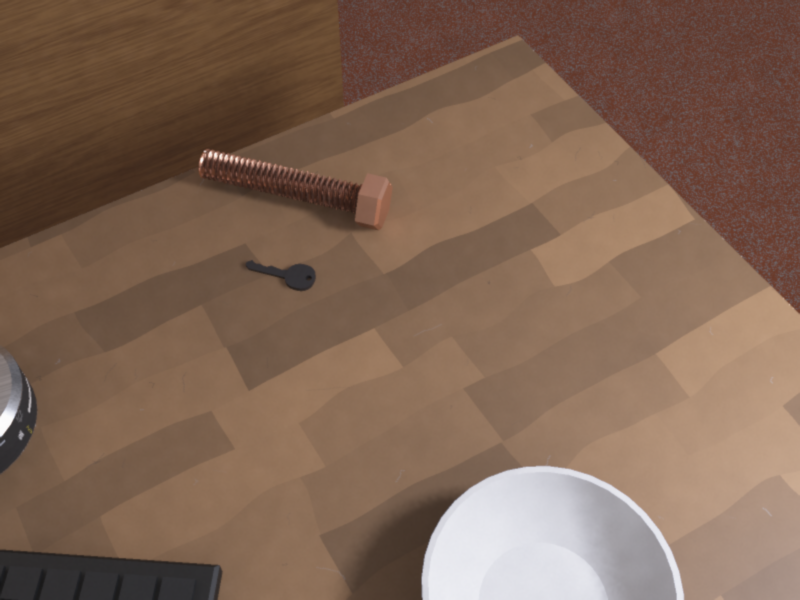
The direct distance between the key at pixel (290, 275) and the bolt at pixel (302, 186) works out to 59 mm.
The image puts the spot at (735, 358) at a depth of 554 mm.
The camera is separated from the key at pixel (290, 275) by 583 mm.
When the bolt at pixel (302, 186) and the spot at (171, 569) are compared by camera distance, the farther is the bolt at pixel (302, 186).
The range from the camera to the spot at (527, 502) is 484 mm.
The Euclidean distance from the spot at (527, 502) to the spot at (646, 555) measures 63 mm.
